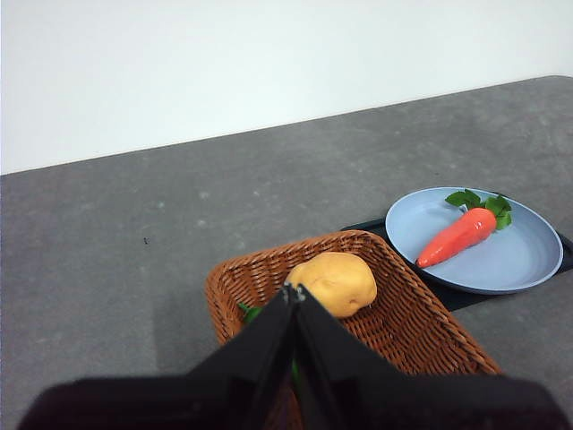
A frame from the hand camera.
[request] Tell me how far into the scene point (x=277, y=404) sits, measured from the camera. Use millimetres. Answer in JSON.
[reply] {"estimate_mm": 98}
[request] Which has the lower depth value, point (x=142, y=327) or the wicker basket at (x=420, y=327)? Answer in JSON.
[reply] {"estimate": "wicker basket at (x=420, y=327)"}
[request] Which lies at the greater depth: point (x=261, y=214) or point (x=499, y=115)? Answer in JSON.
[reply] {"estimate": "point (x=499, y=115)"}
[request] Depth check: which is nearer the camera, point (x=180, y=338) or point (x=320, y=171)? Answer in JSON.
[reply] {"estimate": "point (x=180, y=338)"}
